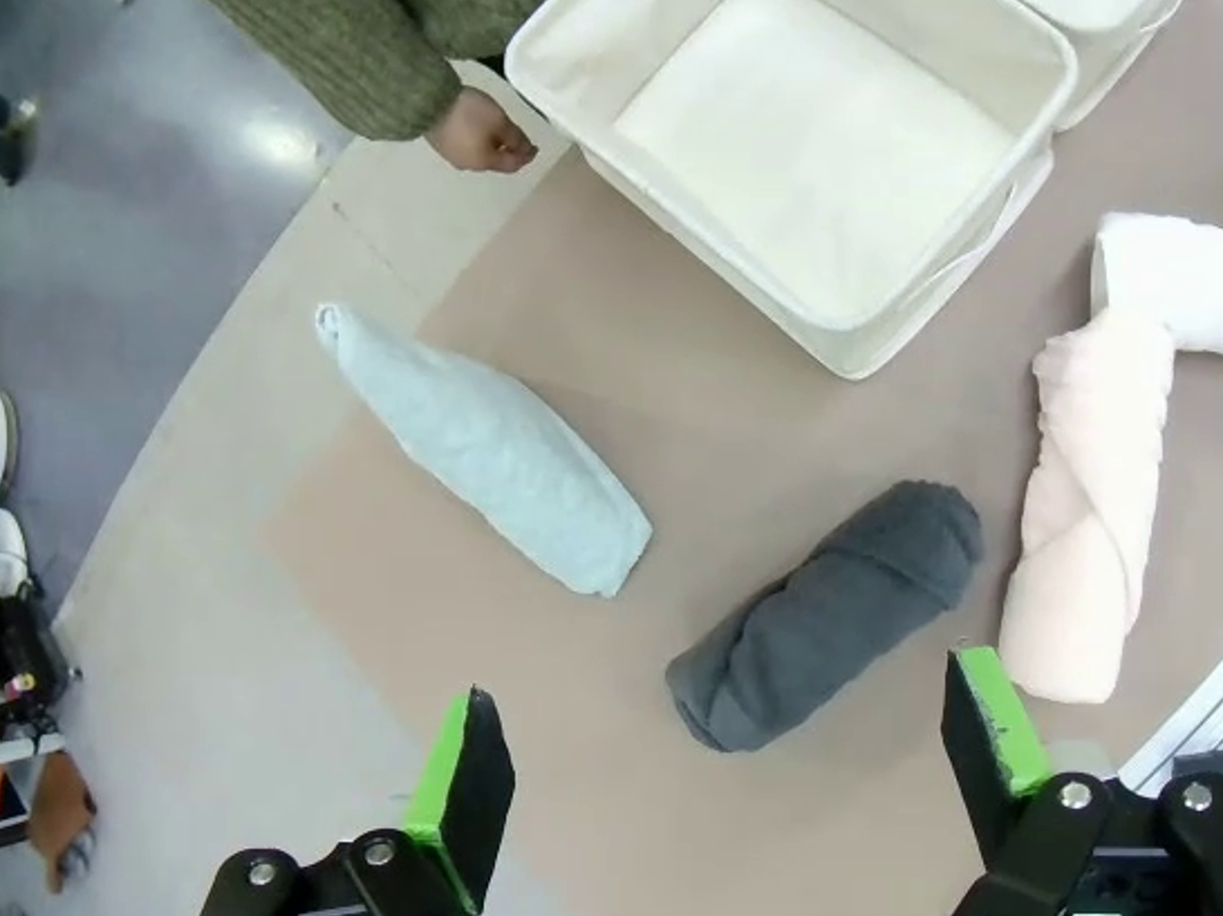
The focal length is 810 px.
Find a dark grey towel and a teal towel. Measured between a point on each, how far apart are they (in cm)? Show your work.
Dark grey towel: at (899, 561), depth ≈ 43.3 cm
Teal towel: at (462, 419), depth ≈ 45.8 cm
Gap in the image plane ≈ 25.7 cm
Depth gap = 45.8 - 43.3 = 2.5 cm
Distance = sqrt(gap in the image plane^2 + depth gap^2) = sqrt(25.7^2 + 2.5^2) = 25.8 cm
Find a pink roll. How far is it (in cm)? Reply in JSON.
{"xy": [1103, 375], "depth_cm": 39.8}
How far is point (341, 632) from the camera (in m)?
0.638
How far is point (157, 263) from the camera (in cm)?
197.0
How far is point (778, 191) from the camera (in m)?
0.531
